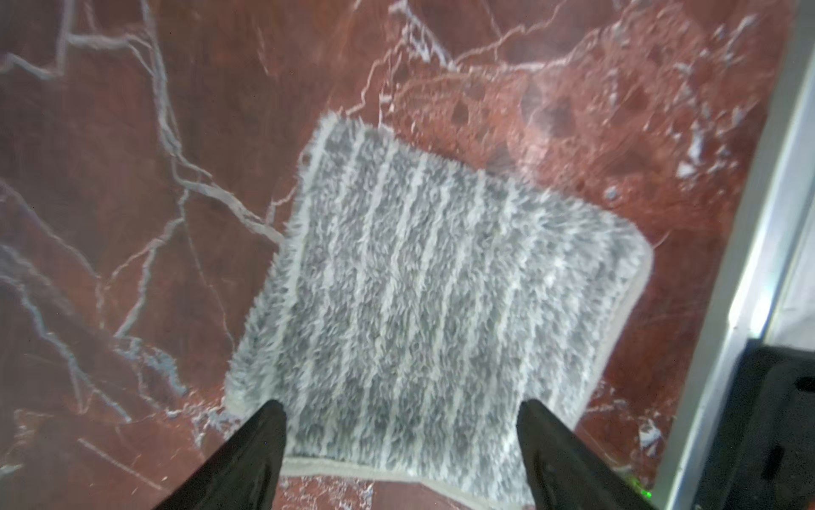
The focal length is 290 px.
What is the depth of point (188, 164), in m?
0.120
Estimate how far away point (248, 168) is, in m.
0.120
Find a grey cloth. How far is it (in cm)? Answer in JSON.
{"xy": [445, 289], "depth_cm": 11.8}
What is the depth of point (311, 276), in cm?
11.6
